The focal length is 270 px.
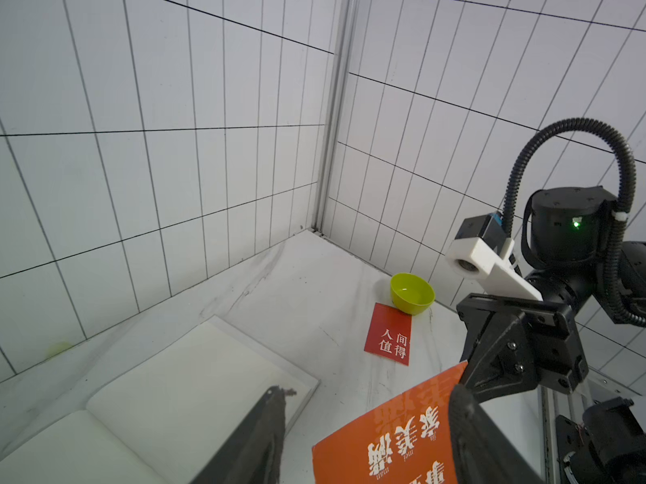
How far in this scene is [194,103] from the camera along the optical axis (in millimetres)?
491

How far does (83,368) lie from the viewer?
1.480 feet

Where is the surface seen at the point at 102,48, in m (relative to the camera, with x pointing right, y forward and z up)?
(-0.269, 0.381, 0.225)

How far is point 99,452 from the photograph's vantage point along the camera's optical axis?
35.3cm

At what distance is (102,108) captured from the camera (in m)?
0.406

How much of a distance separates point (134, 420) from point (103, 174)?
1.049 ft

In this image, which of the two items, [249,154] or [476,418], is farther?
[249,154]

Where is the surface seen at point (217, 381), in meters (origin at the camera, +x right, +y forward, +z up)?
(-0.161, 0.452, -0.205)

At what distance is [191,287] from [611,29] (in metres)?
0.891

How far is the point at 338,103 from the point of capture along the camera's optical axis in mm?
746

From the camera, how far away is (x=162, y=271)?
1.895 ft

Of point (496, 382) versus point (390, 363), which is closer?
point (496, 382)

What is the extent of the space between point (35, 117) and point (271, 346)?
421 millimetres

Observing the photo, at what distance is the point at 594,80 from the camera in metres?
0.429

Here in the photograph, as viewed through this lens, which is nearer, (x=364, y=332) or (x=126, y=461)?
(x=126, y=461)

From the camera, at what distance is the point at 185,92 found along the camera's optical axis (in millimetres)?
473

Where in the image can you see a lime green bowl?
(413, 293)

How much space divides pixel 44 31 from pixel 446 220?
0.722m
